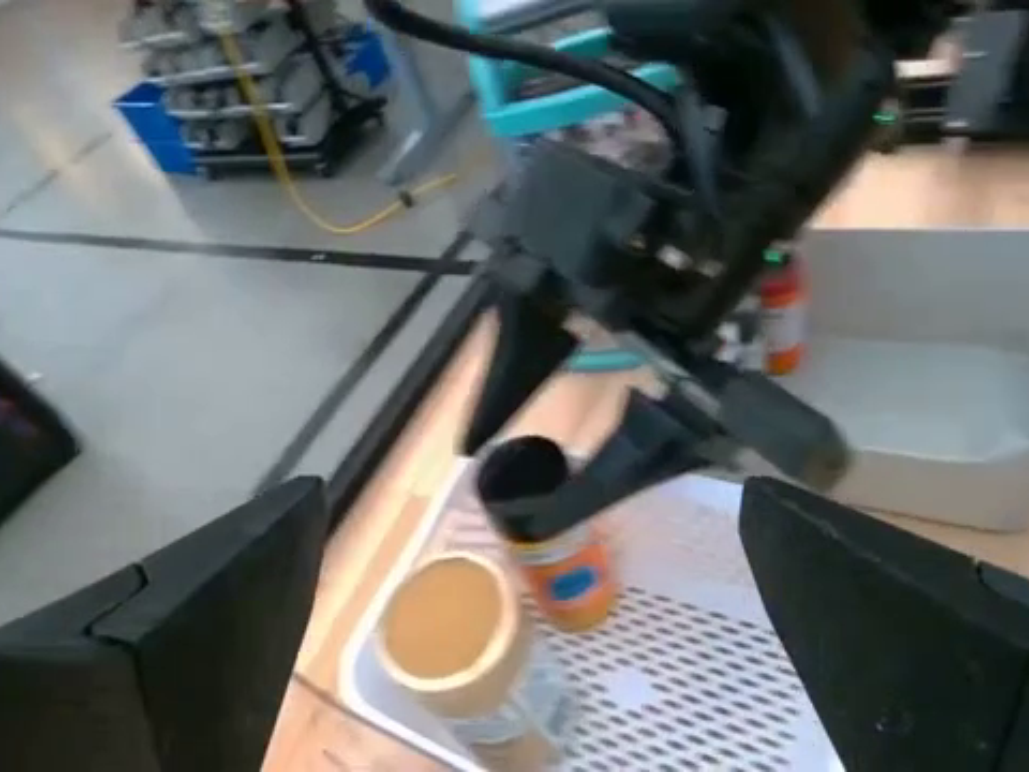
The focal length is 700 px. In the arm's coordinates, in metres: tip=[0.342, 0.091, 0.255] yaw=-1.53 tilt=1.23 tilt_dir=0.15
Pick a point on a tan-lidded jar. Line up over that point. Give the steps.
Tan-lidded jar: at (451, 629)
Going straight down, the gripper lands: below the picture
Error right in the picture ~ -0.066 m
Error up in the picture ~ 0.074 m
Picture right, in the arm's axes = (cos(yaw), sin(yaw)) = (cos(-1.53), sin(-1.53)) = (0.041, -0.999)
Picture up, in the arm's axes = (-sin(yaw), cos(yaw)) = (0.999, 0.041)
Move = error right * picture right + error up * picture up = -0.066 * (0.041, -0.999) + 0.074 * (0.999, 0.041) = (0.071, 0.069) m
Target = tip + move = (0.342, 0.091) + (0.071, 0.069) = (0.413, 0.160) m
Distance to move = sqrt(0.071**2 + 0.069**2) = 0.099 m
Already lined up (within 0.02 m)? 0.099 >= 0.02, so no
